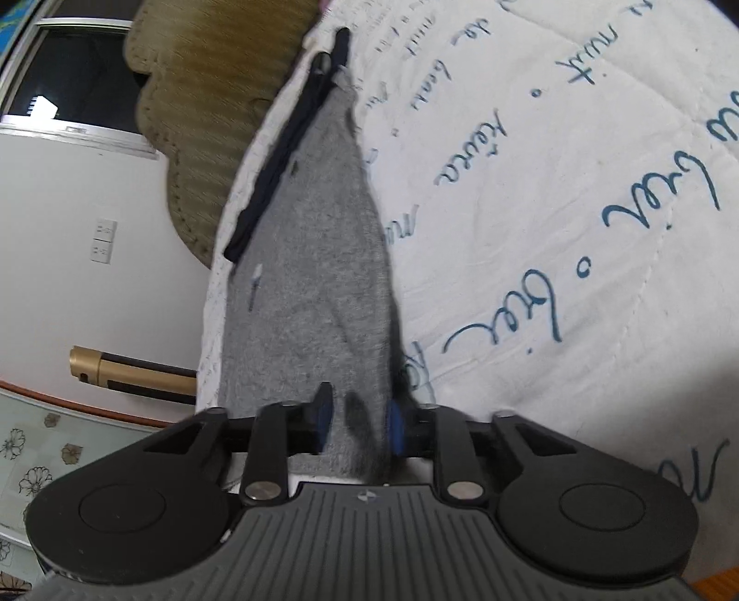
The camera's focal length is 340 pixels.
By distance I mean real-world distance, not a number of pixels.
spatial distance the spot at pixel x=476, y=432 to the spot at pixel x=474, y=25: 19.1cm.
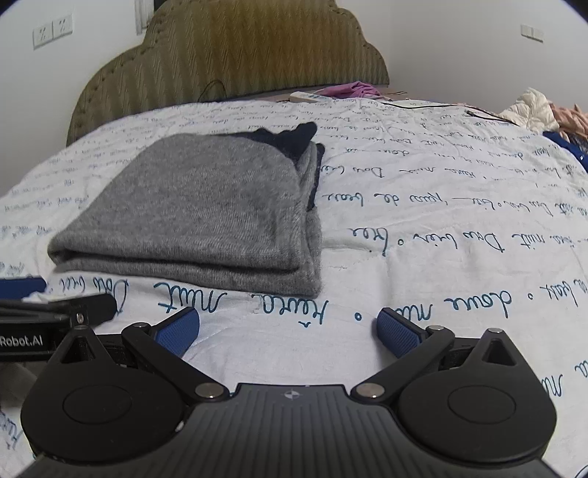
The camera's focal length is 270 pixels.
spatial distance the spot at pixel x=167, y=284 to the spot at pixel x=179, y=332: 4.8cm.
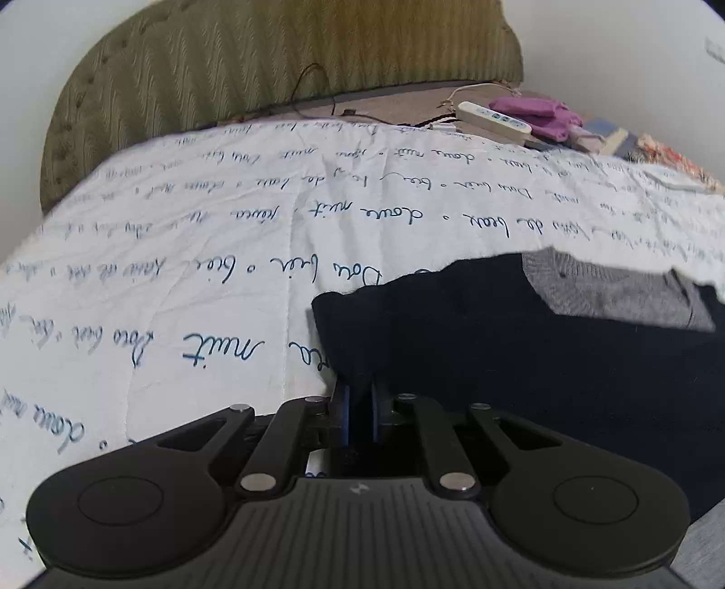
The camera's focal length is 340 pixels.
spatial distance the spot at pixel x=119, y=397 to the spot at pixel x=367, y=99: 88.2cm.
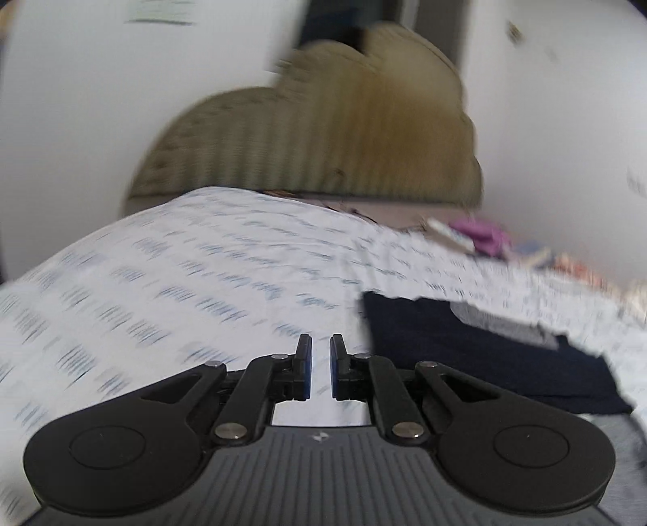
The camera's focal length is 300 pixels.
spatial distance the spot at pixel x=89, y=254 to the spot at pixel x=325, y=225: 41.8cm.
